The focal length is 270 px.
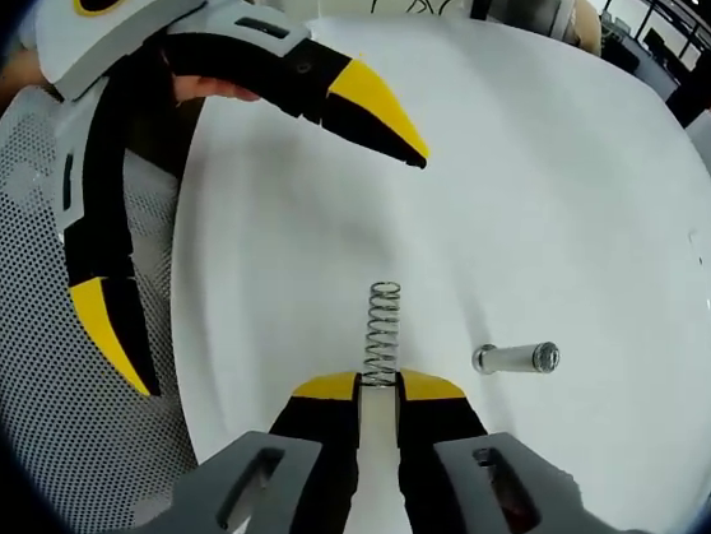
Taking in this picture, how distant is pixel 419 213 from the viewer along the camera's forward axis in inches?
6.28

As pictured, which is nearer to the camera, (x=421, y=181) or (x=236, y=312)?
(x=236, y=312)

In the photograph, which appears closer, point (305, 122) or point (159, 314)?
point (159, 314)

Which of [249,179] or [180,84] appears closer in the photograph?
[180,84]

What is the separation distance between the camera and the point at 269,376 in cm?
13.3

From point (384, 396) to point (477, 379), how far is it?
51mm

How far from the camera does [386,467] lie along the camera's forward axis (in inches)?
4.49

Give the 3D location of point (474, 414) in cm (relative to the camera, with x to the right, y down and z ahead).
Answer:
(3.6, 4.6, 6.8)

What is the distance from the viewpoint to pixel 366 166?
0.565 feet

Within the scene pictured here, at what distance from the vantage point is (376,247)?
15.3cm

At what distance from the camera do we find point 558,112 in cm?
19.9

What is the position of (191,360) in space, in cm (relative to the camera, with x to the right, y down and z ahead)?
(-10.0, 5.7, 13.5)

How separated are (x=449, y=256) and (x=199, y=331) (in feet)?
0.512

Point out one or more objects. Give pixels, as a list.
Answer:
- spring (382, 325)

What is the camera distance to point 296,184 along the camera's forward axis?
17.0 centimetres

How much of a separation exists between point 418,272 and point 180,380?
16.1cm

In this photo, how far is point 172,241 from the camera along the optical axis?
0.162 meters

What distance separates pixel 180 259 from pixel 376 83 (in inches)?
6.27
